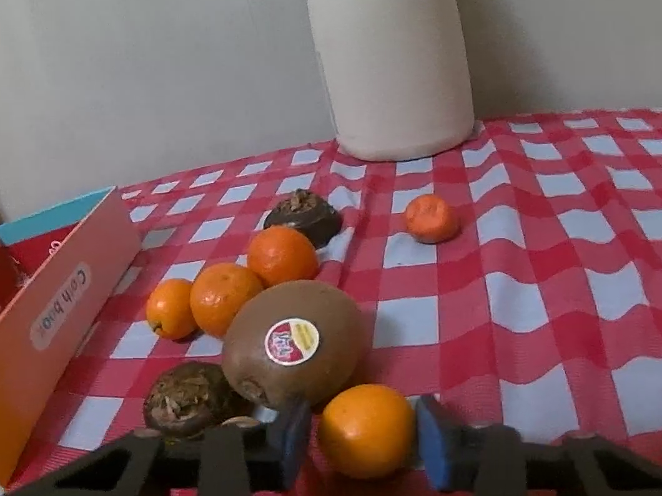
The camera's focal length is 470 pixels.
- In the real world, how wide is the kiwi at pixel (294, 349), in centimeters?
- 4.9 cm.
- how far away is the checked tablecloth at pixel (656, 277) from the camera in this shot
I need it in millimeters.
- 189 mm.
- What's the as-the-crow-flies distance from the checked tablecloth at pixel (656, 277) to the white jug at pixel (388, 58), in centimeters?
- 24.2 cm.
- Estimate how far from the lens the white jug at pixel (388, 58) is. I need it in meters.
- 0.315 m.
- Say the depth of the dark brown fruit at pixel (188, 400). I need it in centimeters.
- 16.2 cm.
